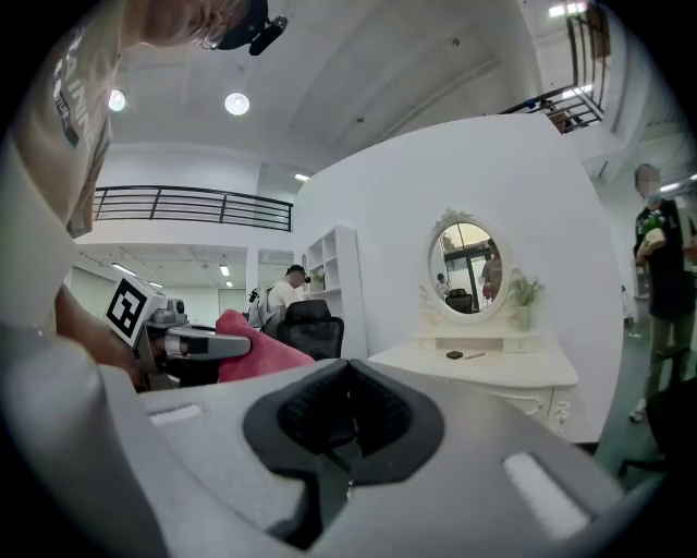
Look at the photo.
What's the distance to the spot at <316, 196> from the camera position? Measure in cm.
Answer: 260.3 cm, roughly.
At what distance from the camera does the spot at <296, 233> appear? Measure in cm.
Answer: The depth is 322.7 cm.
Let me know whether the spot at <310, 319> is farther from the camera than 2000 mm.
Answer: no
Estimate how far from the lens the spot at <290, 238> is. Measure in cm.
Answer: 349.7 cm from the camera.
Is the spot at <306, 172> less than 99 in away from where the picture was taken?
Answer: no
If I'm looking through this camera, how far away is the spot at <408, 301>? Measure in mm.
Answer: It's about 1258 mm away.
